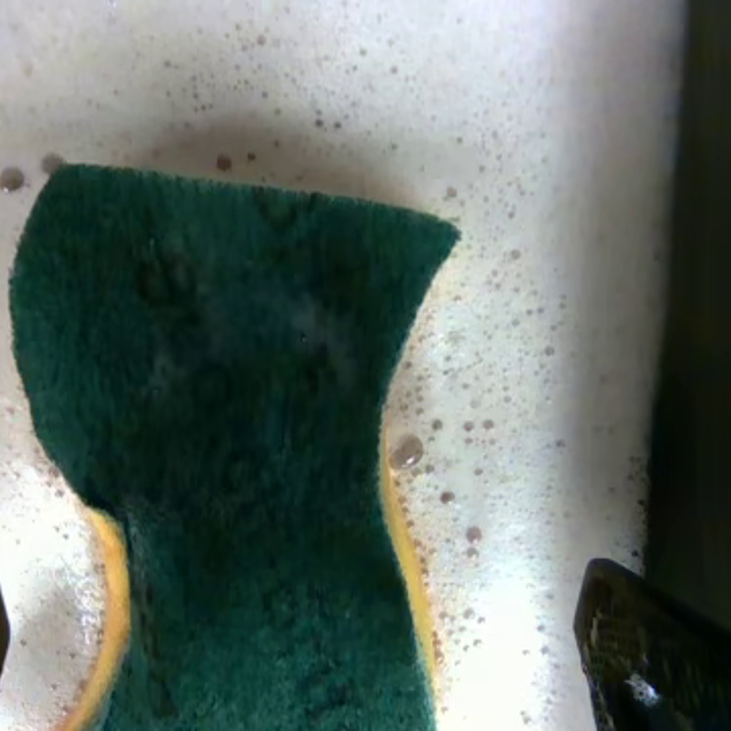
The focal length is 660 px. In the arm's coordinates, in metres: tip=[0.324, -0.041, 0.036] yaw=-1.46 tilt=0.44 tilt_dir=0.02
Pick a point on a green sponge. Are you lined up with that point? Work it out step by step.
Green sponge: at (236, 409)
Where the gripper would land: (289, 581)
Gap right in the image ≈ -0.008 m
Gap up in the image ≈ 0.027 m
Image right, in the arm's axes = (cos(yaw), sin(yaw)) = (cos(-1.46), sin(-1.46)) = (0.111, -0.994)
Image up, in the arm's axes = (-sin(yaw), cos(yaw)) = (0.994, 0.111)
Move = gap right × image right + gap up × image up = -0.008 × (0.111, -0.994) + 0.027 × (0.994, 0.111) = (0.026, 0.011) m
New position = tip + move = (0.324, -0.041) + (0.026, 0.011) = (0.350, -0.030) m
Length of the move = √(0.026² + 0.011²) = 0.028 m
Lined up (within 0.02 m)? 0.028 ≥ 0.02, so no
